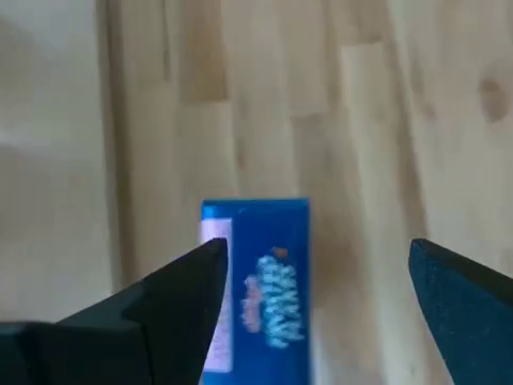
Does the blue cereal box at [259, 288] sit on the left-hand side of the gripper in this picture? Yep
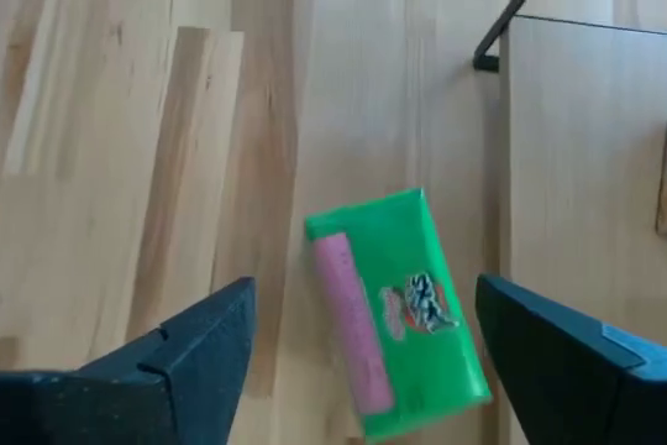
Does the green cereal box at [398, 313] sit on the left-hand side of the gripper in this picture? Nope
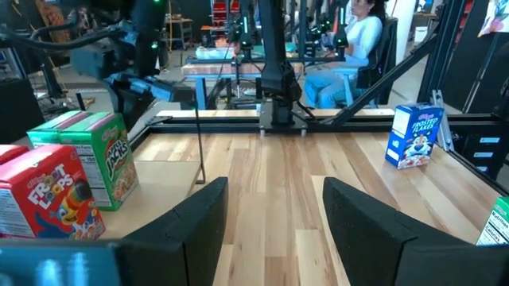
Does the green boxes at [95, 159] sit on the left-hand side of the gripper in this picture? Yep
